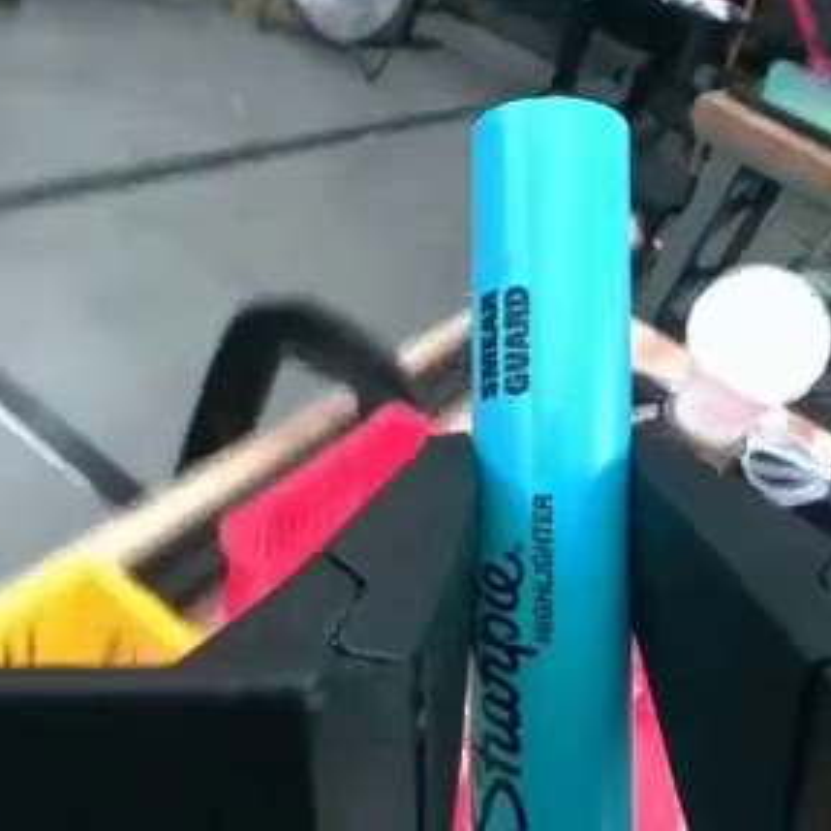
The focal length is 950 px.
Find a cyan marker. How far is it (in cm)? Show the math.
Pixel: (553, 283)
Edge pixels: (478, 463), (629, 463)
Span in the image = 629 - 478 = 151 px
Actual span ≈ 1.6 cm
Depth = focal length × actual span / span in the image = 950 × 1.6 / 151 = 10.1 cm
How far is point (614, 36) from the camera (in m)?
3.964
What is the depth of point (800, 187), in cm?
162.7
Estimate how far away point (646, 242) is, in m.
2.281
